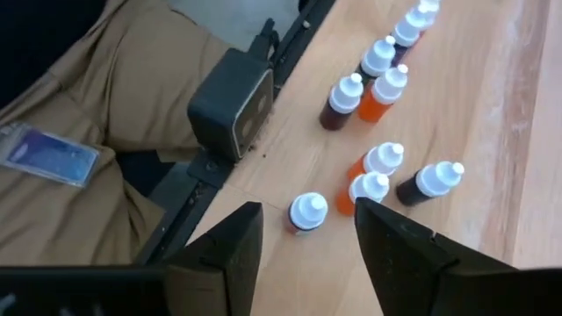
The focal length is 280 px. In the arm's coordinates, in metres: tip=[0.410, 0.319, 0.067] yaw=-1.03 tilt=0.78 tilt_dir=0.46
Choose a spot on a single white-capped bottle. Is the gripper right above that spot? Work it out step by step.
Single white-capped bottle: at (307, 212)
Going straight down, the gripper lands at: (298, 225)
Gap right in the picture ≈ 0.003 m
Gap up in the picture ≈ 0.005 m
Picture right, in the arm's axes = (cos(yaw), sin(yaw)) = (cos(-1.03), sin(-1.03)) = (0.515, -0.857)
Picture up, in the arm's axes = (-sin(yaw), cos(yaw)) = (0.857, 0.515)
Move = gap right * picture right + gap up * picture up = 0.003 * (0.515, -0.857) + 0.005 * (0.857, 0.515) = (0.006, 0.000) m
Goal = tip + move = (0.410, 0.319) + (0.006, 0.000) = (0.416, 0.319) m
Distance to move = sqrt(0.006^2 + 0.000^2) = 0.006 m
Lined up (within 0.02 m)? 0.006 < 0.02, so yes
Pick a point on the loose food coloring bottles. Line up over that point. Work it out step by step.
Loose food coloring bottles: at (384, 158)
Going straight down, the gripper lands at: (298, 225)
Gap right in the picture ≈ 0.045 m
Gap up in the picture ≈ 0.034 m
Picture right, in the arm's axes = (cos(yaw), sin(yaw)) = (cos(-1.03), sin(-1.03)) = (0.515, -0.857)
Picture up, in the arm's axes = (-sin(yaw), cos(yaw)) = (0.857, 0.515)
Move = gap right * picture right + gap up * picture up = 0.045 * (0.515, -0.857) + 0.034 * (0.857, 0.515) = (0.052, -0.021) m
Goal = tip + move = (0.410, 0.319) + (0.052, -0.021) = (0.462, 0.298) m
Distance to move = sqrt(0.052^2 + (-0.021)^2) = 0.056 m
Lined up before the move (within 0.02 m)? 0.056 >= 0.02, so no
